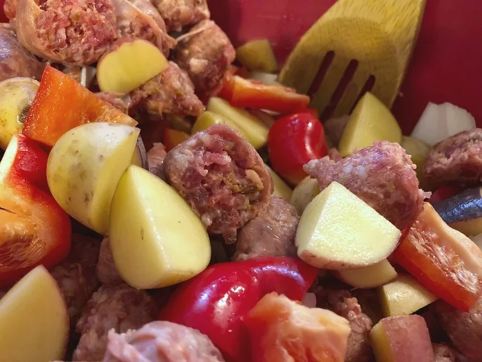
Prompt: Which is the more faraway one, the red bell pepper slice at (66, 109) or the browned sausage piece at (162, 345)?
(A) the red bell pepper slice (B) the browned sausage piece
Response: A

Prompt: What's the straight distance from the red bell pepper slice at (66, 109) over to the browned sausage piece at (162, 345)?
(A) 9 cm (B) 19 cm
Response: A

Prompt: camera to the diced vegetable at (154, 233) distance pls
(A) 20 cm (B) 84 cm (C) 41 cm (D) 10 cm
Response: A

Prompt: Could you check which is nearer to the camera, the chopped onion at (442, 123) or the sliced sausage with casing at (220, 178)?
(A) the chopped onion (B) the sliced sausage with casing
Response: B

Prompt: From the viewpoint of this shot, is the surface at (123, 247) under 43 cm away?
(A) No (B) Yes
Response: B

